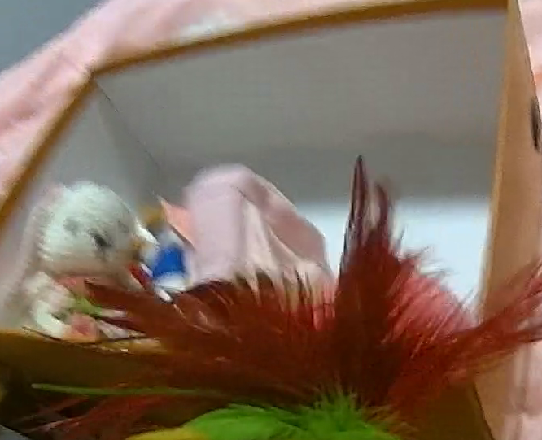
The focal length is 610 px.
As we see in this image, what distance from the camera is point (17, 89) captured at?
70.8 cm

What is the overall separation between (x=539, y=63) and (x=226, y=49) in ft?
0.817

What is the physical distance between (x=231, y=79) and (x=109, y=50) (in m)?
0.354

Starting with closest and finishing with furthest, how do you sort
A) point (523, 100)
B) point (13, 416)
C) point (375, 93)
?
point (523, 100)
point (13, 416)
point (375, 93)

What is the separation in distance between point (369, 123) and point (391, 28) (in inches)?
2.99

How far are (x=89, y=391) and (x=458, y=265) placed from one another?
0.205 metres

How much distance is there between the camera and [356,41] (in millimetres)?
340

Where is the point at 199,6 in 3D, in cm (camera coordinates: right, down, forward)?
(-8.4, -24.3, 66.1)

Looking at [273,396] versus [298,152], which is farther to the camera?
[298,152]

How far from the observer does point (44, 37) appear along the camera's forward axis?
6.000 ft

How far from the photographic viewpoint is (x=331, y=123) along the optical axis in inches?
15.61

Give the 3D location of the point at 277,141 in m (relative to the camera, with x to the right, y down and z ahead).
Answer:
(0.004, -0.055, 0.425)

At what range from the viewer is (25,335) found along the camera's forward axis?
0.260 meters

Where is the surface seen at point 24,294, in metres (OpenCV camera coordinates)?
(-0.149, 0.040, 0.344)

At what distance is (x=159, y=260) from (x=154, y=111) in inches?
5.34

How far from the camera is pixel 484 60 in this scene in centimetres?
31.7

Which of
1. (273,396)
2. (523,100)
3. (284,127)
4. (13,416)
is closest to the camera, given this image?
(273,396)

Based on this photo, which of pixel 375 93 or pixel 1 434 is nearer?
pixel 1 434

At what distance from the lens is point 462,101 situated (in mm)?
345

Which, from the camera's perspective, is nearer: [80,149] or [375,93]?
[375,93]

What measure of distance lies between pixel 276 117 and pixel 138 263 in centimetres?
13.2

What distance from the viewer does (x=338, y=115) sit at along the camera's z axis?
38.8cm

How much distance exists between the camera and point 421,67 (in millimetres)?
338
